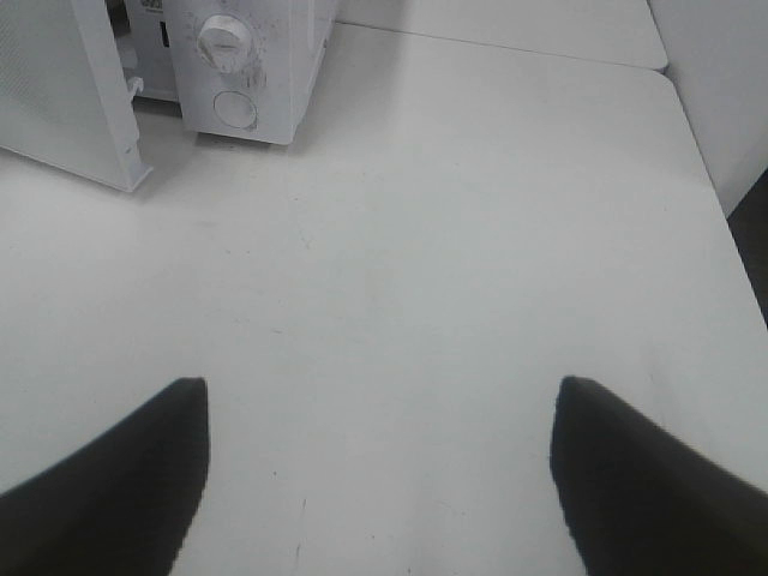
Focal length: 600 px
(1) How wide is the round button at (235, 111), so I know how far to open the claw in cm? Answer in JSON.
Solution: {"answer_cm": 3.4}
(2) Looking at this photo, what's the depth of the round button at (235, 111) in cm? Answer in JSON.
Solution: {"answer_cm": 49.5}
